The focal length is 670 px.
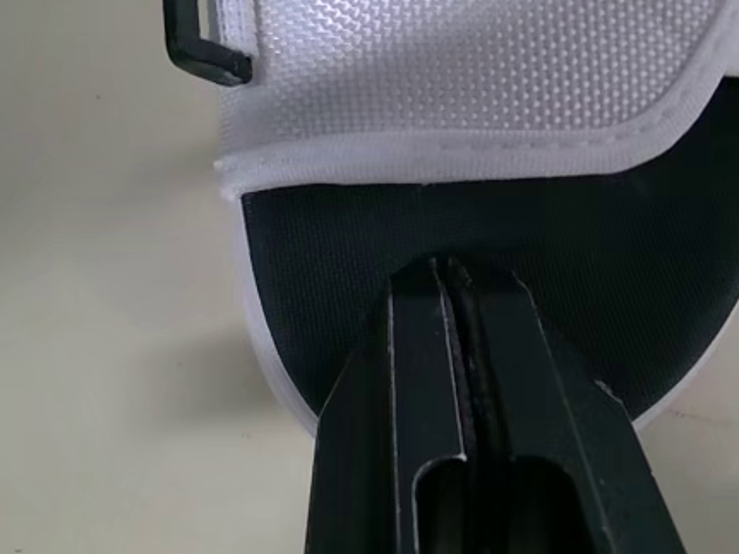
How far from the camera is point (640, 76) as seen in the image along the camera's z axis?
85mm

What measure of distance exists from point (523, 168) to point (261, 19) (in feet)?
0.146

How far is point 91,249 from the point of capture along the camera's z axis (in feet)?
0.412

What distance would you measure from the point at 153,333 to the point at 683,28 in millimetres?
98

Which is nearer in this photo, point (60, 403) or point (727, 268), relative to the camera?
point (727, 268)

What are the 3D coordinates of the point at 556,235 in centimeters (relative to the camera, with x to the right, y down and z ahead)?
(2.8, -0.6, 10.0)

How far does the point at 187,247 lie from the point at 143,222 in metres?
0.011

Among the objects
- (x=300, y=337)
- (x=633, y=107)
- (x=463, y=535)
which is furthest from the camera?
(x=300, y=337)

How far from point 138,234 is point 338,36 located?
57mm

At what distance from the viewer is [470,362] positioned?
2.82 inches

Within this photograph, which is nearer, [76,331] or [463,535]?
[463,535]

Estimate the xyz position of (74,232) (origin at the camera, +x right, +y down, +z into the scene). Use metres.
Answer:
(-0.056, -0.009, 0.127)

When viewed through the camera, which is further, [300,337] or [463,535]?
[300,337]

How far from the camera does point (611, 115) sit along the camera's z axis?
0.280 feet

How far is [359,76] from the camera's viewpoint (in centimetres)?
9.3

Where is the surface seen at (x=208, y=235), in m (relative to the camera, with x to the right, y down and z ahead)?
(-0.030, -0.008, 0.123)

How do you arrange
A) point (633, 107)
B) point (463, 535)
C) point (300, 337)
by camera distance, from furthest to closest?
point (300, 337) > point (633, 107) > point (463, 535)

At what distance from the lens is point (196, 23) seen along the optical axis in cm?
9.0

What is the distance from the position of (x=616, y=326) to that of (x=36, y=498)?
0.100 meters

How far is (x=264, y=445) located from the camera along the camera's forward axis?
0.116 m

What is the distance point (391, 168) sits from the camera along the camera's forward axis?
93 mm

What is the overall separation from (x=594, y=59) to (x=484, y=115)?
0.053 feet

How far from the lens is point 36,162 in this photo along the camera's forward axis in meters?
0.130
